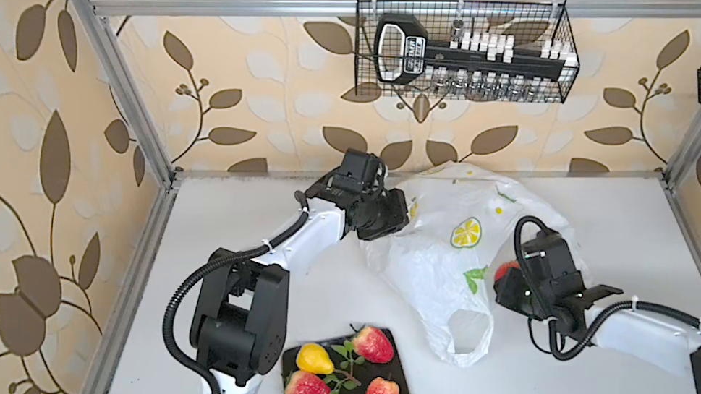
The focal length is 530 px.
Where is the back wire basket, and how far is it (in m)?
(424, 49), 0.852 m
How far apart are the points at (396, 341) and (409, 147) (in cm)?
46.7
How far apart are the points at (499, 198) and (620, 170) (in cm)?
45.0
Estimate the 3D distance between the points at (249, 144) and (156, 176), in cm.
24.5
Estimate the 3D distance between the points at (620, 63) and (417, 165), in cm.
47.2
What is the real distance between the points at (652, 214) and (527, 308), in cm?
54.3
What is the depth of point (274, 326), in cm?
58.7
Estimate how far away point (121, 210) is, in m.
1.08
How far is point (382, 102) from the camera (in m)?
1.12
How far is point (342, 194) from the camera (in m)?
0.77
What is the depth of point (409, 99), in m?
1.12
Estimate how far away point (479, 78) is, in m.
0.90
